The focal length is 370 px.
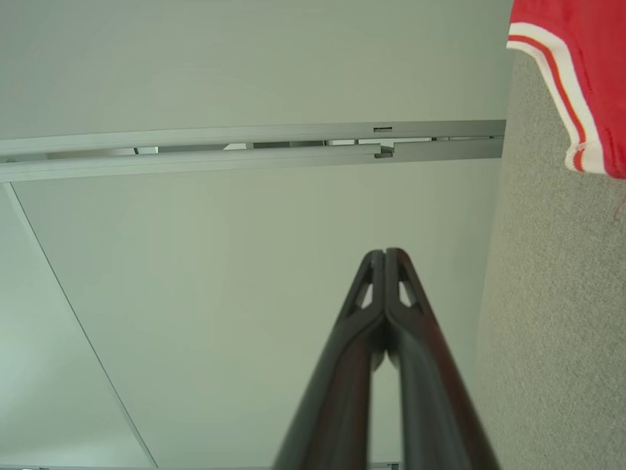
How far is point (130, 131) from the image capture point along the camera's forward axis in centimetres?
51.8

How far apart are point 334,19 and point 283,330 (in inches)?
18.97

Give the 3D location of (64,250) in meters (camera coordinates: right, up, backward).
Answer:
(-0.375, -0.023, -0.620)

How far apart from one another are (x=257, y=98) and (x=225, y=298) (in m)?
0.324

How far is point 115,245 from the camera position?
1.983 ft

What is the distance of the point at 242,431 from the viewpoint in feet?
2.595

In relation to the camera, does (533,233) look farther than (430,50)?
No

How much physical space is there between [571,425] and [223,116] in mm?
483

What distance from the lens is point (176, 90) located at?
487 mm

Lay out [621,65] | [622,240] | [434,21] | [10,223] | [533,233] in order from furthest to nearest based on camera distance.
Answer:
1. [10,223]
2. [434,21]
3. [533,233]
4. [622,240]
5. [621,65]

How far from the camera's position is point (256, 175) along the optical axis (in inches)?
20.72

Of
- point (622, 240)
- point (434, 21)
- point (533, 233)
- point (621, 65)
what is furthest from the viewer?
point (434, 21)

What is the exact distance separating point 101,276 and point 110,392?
272 mm

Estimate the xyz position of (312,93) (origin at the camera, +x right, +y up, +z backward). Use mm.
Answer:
(0, 179, -468)

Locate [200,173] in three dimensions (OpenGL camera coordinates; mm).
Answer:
(-151, 85, -534)

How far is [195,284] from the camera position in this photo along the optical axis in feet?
2.049

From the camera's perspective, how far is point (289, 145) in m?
0.504

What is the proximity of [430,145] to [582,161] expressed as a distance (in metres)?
0.360

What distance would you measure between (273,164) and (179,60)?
0.541ft

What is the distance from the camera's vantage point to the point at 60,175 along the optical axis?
559mm

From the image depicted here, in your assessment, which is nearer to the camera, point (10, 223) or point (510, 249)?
point (510, 249)

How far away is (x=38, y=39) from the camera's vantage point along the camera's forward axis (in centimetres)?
48.2

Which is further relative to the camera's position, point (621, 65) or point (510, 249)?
point (510, 249)
